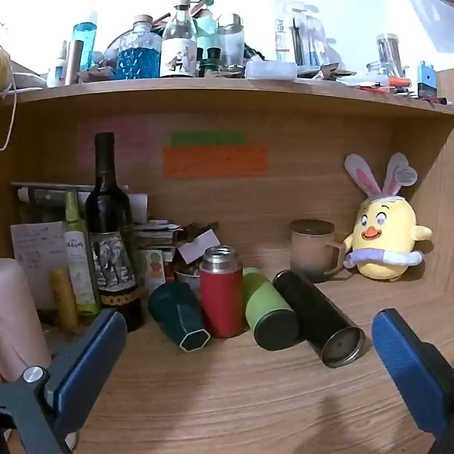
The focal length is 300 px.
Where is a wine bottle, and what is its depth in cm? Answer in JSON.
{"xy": [109, 212], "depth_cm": 37.1}
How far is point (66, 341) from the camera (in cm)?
36.3
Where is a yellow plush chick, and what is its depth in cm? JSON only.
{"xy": [384, 236], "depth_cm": 54.3}
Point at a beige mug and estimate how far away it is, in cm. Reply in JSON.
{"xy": [312, 243], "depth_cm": 56.4}
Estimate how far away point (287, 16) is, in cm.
48.0
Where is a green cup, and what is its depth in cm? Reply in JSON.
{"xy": [272, 319], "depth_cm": 36.9}
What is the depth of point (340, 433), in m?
0.23
